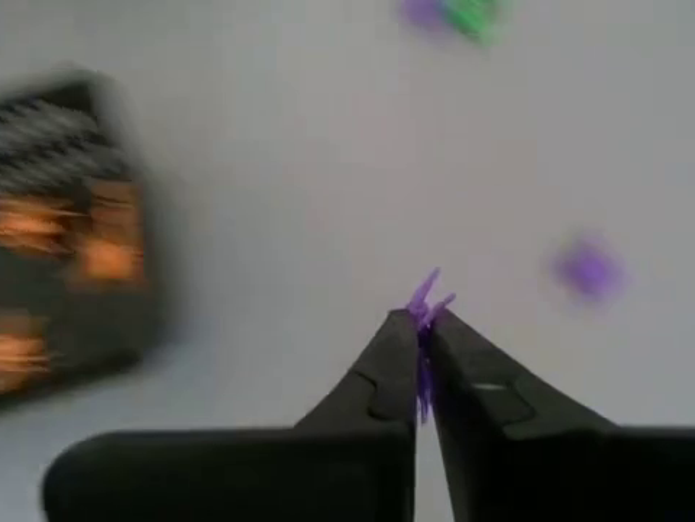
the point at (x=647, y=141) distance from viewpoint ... 20 centimeters
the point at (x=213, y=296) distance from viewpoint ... 21 centimeters
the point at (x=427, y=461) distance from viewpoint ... 18 centimeters
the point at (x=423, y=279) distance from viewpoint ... 20 centimeters
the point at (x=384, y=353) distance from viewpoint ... 8 centimeters
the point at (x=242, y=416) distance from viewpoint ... 19 centimeters
